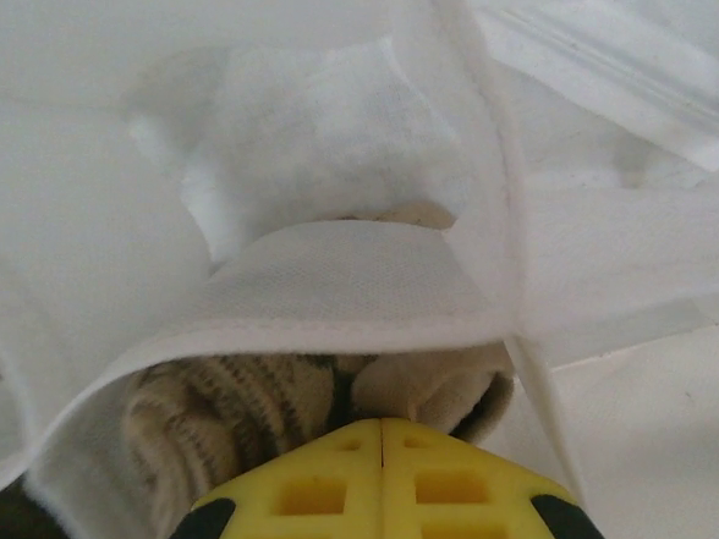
Q1. Estimate depth: the spot at [571, 403]. (Unit: inches)
A1. 5.5 inches

Q2. Estimate depth: the spot at [665, 361]. (Unit: inches)
A2. 5.5 inches

Q3. Estimate depth: the spot at [141, 161]. (Unit: inches)
A3. 5.5 inches

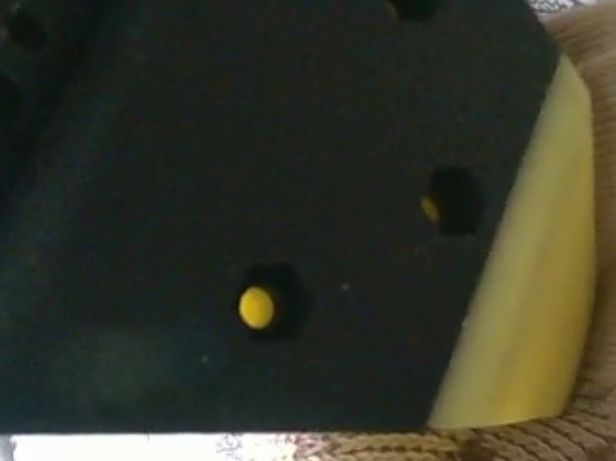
Q4. Estimate depth: the spot at [599, 285]. (Unit: inches)
A4. 3.0 inches

Q5. Estimate depth: the spot at [198, 377]. (Unit: inches)
A5. 2.0 inches

Q6. Estimate depth: the spot at [488, 310]. (Unit: inches)
A6. 2.4 inches

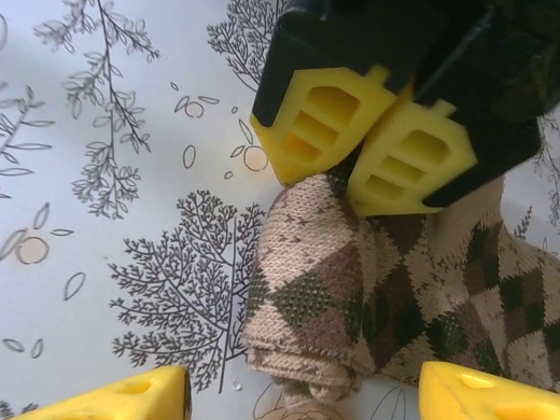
Q7. Estimate depth: the spot at [401, 94]. (Unit: inches)
A7. 3.2 inches

Q8. Estimate depth: the spot at [302, 144]. (Unit: inches)
A8. 4.3 inches

Q9. Estimate depth: the spot at [559, 157]. (Unit: inches)
A9. 8.2 inches

